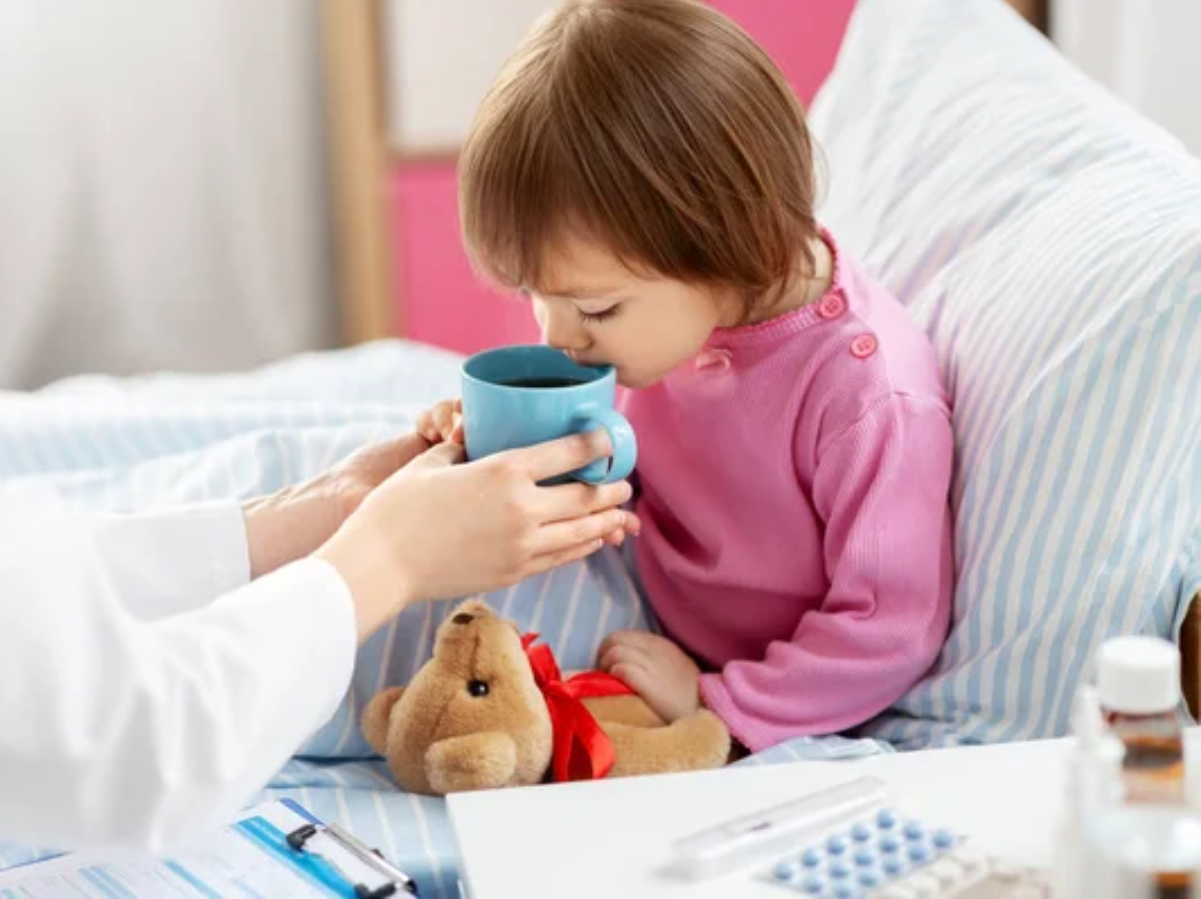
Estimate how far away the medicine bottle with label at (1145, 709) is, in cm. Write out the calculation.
Endpoints: (1135, 636), (1143, 803)
Physical span ≈ 7.0 cm
Span in the image = sqrt((1143 - 1135)^2 + (803 - 636)^2) = 167 px
Focal length ≈ 3120 px
Depth = focal length * physical span / span in the image = 3120 * 7.0 / 167 = 130.8 cm
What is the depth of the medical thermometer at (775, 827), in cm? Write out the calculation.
Endpoints: (663, 869), (886, 791)
Physical span ≈ 10.6 cm
Span in the image = sqrt((886 - 663)^2 + (869 - 791)^2) = 236 px
Depth = focal length * physical span / span in the image = 3120 * 10.6 / 236 = 140.1 cm
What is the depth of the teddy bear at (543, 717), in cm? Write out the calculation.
Endpoints: (371, 748), (715, 715)
Physical span ≈ 18.0 cm
Span in the image = sqrt((715 - 371)^2 + (748 - 715)^2) = 346 px
Depth = focal length * physical span / span in the image = 3120 * 18.0 / 346 = 162.3 cm
